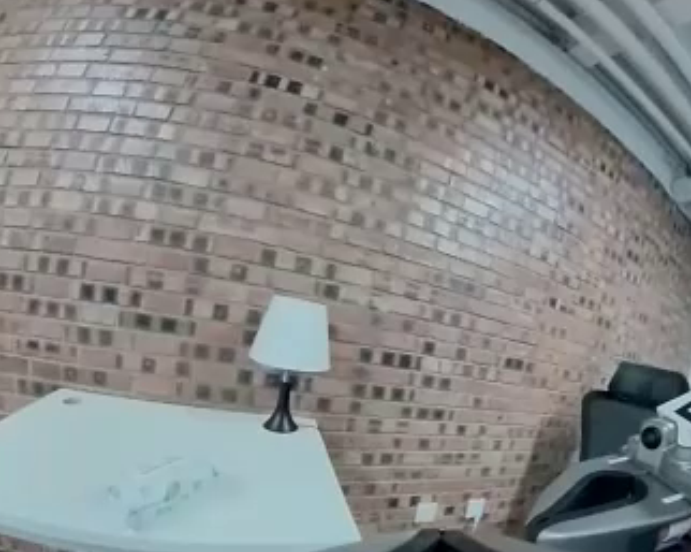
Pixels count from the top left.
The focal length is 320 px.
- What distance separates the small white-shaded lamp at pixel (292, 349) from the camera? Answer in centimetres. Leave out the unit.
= 81
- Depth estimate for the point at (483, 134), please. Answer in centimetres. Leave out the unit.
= 119
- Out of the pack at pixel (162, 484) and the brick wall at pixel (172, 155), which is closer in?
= pack
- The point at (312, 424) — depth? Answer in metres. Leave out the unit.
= 0.91
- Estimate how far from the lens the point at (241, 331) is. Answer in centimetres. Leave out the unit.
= 96
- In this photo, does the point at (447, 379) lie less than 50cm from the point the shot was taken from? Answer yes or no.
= no
